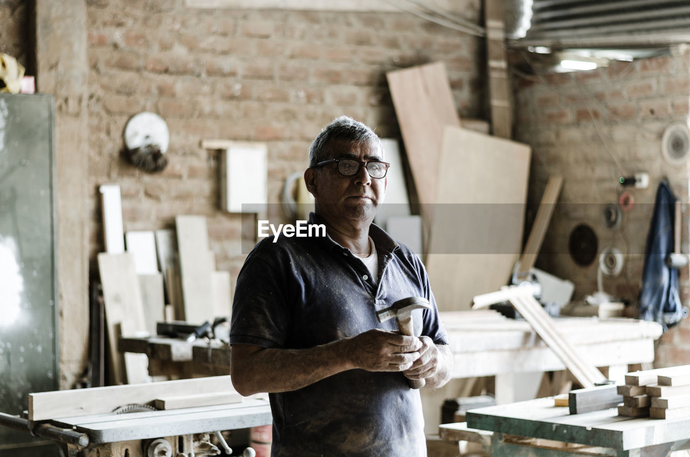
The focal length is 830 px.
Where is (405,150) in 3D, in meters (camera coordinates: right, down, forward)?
(0.43, -0.56, 5.96)

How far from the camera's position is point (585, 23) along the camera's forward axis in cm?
550

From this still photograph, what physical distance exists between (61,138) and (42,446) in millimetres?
1798

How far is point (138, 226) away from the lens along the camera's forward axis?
5285mm

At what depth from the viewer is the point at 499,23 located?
20.6 feet

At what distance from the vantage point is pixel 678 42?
17.0 ft

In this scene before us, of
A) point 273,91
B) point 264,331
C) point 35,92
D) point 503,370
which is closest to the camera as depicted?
point 264,331

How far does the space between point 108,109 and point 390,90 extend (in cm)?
198

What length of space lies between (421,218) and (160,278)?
6.09 ft

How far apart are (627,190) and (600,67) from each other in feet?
2.97

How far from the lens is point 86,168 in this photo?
5.05 m

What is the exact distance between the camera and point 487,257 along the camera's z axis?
591cm

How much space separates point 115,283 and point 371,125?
6.99 feet

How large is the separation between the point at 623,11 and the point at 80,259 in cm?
375

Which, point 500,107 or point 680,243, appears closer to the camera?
point 680,243

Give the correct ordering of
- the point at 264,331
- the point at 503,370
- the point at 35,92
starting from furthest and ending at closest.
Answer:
the point at 35,92, the point at 503,370, the point at 264,331

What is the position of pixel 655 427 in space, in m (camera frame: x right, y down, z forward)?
(0.94, 0.60, 2.50)

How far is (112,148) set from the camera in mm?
5207

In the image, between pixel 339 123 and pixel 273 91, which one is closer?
pixel 339 123

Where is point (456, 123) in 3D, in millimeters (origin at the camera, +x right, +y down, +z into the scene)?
(819, -775, 6070)

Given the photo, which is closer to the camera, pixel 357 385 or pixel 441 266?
pixel 357 385

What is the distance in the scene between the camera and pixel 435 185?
229 inches

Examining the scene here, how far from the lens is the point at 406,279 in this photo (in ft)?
7.29
